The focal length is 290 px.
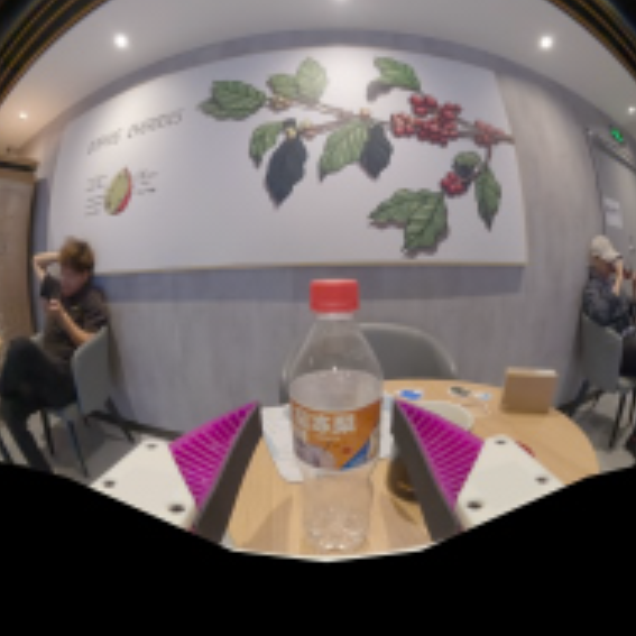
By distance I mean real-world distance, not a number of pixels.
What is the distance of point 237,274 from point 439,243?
3.148 feet

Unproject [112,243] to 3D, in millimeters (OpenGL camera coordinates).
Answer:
(-1150, 384, -1303)

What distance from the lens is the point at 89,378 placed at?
1047mm

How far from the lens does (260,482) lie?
1.046ft

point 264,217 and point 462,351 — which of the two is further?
point 462,351

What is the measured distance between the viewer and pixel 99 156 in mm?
1210

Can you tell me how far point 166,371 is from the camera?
4.788ft

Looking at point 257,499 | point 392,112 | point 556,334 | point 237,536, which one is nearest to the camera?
point 237,536

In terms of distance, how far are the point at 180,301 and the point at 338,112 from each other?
1.218 m

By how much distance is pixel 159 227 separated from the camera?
50.40 inches

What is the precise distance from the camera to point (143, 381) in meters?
1.481

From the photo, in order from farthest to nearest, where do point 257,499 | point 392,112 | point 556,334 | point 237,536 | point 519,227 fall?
point 556,334
point 519,227
point 392,112
point 257,499
point 237,536

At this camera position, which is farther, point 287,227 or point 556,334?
point 556,334

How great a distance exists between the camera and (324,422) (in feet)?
0.554

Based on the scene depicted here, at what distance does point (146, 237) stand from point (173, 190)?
28.0 cm

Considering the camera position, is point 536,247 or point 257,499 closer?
point 257,499

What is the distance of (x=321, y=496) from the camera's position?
0.629ft

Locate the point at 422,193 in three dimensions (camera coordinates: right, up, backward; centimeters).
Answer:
(48.2, 56.9, -121.4)

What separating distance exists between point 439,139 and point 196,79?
1.372m

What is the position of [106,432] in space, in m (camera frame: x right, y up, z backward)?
(-1.420, -0.802, -1.458)

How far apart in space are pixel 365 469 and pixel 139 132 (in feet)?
6.068

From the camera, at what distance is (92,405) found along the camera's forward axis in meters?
1.078

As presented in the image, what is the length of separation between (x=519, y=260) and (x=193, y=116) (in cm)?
188.5
